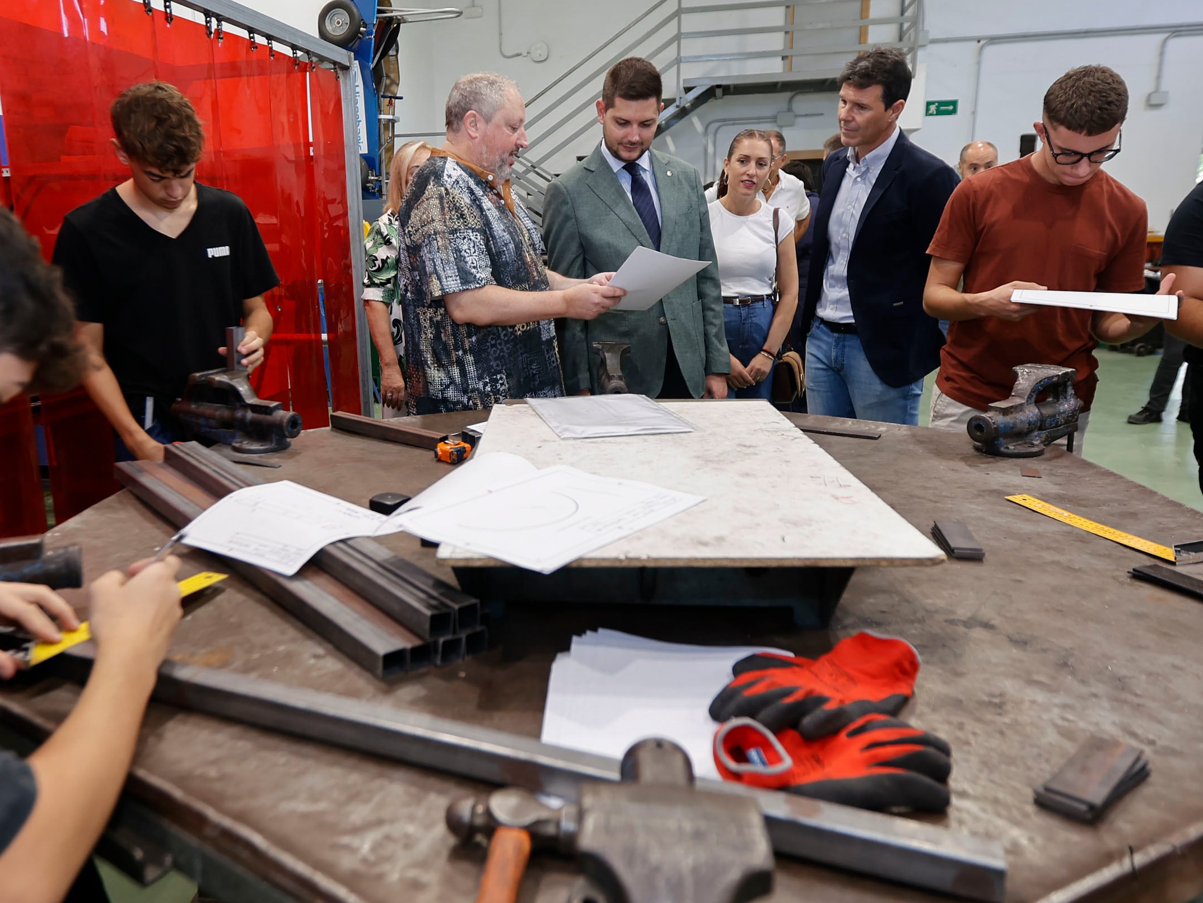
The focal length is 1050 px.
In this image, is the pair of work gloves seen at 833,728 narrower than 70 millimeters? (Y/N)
N

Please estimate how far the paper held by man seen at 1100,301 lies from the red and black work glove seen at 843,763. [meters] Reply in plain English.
The segment joining the paper held by man seen at 1100,301 and the red and black work glove seen at 843,763 has a length of 1.320 meters.

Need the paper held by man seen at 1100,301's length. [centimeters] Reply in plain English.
The span of the paper held by man seen at 1100,301 along its longest direction is 28.8 centimeters.

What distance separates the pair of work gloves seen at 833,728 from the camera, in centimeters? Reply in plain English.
The pair of work gloves seen at 833,728 sits 92.3 centimeters from the camera.

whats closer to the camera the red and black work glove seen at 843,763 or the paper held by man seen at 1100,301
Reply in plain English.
Of the paper held by man seen at 1100,301 and the red and black work glove seen at 843,763, the one nearer the lens is the red and black work glove.

